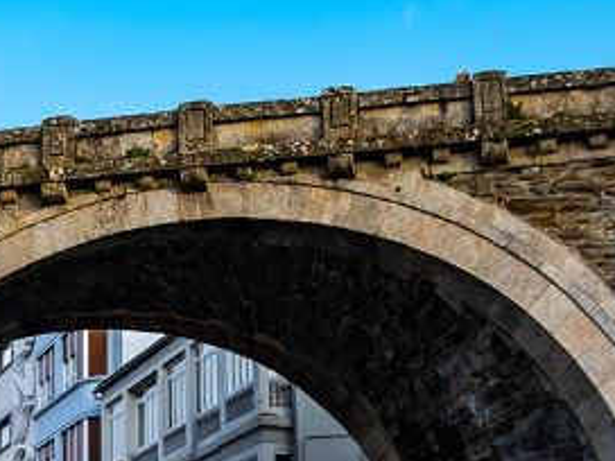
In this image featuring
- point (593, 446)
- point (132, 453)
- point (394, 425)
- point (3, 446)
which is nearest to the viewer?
point (593, 446)

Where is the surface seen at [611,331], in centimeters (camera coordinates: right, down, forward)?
(289, 96, 1540)

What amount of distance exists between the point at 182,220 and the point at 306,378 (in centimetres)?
541

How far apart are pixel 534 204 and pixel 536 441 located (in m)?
2.89

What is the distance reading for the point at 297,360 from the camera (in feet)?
67.9

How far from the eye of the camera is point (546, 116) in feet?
53.0

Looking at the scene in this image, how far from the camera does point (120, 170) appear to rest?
16331mm

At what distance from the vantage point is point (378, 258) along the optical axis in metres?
16.5

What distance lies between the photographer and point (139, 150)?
16576 millimetres

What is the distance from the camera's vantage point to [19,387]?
4461 cm

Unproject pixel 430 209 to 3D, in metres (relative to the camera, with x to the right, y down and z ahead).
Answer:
(1.22, -0.21, 15.94)

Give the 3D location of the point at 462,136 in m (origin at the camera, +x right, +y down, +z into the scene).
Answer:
(1.54, -0.93, 16.04)

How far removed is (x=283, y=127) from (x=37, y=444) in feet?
87.7

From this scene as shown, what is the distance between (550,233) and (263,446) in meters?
12.8

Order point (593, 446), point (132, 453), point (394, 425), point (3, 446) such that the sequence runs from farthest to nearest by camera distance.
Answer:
1. point (3, 446)
2. point (132, 453)
3. point (394, 425)
4. point (593, 446)

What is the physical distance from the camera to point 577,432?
16.3 metres

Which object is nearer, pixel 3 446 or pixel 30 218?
pixel 30 218

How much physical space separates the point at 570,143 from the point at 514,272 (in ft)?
4.81

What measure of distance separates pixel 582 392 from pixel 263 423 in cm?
1263

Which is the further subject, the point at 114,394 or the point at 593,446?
the point at 114,394

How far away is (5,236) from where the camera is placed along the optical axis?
16405 millimetres

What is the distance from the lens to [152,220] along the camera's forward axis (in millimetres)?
16315

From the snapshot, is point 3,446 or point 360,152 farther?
point 3,446
